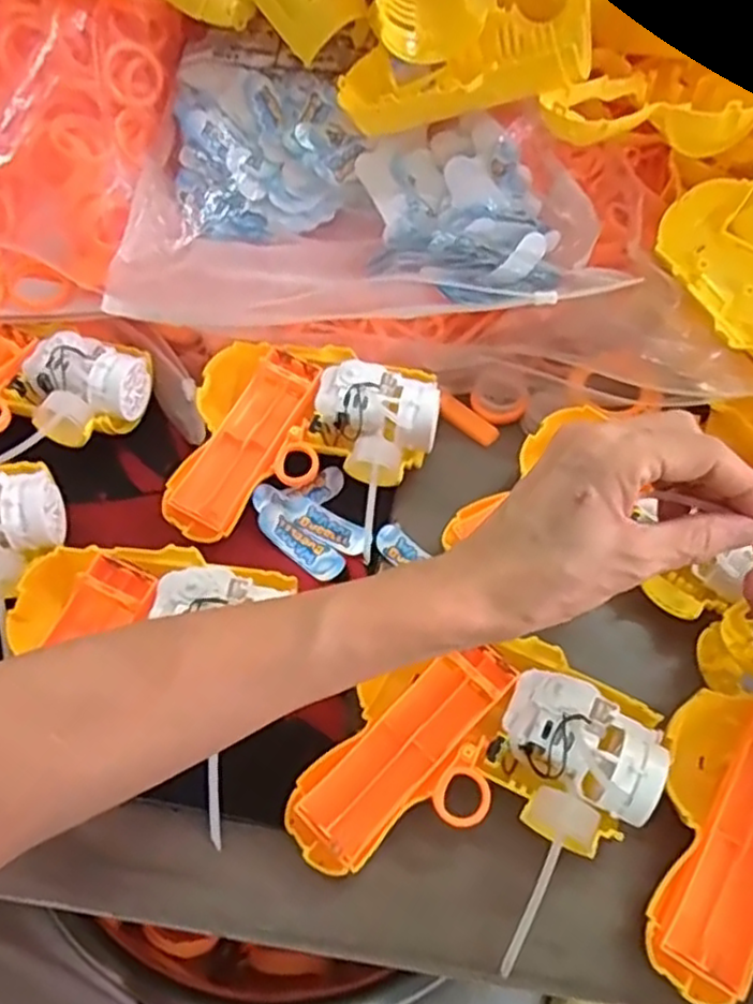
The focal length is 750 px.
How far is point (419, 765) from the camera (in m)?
0.305
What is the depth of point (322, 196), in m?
0.415
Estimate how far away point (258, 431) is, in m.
0.391
